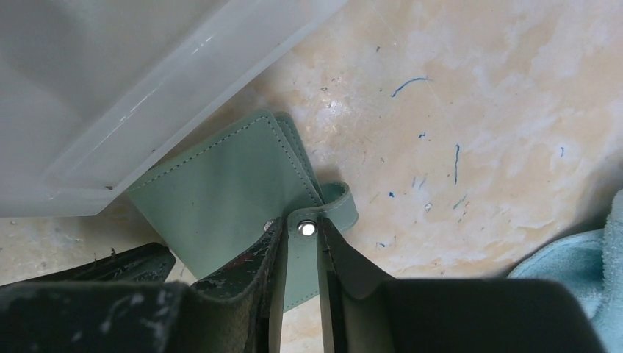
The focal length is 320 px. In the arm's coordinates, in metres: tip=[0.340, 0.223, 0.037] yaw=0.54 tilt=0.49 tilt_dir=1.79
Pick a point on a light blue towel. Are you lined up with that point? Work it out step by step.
Light blue towel: pixel (578, 261)
Going straight down, the gripper lands at: (303, 222)
Offset right in the image ≈ 0.195 m
Offset up in the image ≈ -0.060 m
Image right, in the arm's axes = (cos(yaw), sin(yaw)) = (cos(0.54), sin(0.54)) = (0.858, 0.514)
Image up, in the arm's axes = (-sin(yaw), cos(yaw)) = (-0.514, 0.858)
Move = offset right * image right + offset up * image up = 0.195 * (0.858, 0.514) + (-0.060) * (-0.514, 0.858) = (0.198, 0.049) m
New position = tip + move = (0.340, 0.223) + (0.198, 0.049) = (0.538, 0.272) m
Length of the move = sqrt(0.198^2 + 0.049^2) = 0.204 m
Lined up (within 0.02 m)? 0.204 >= 0.02, so no
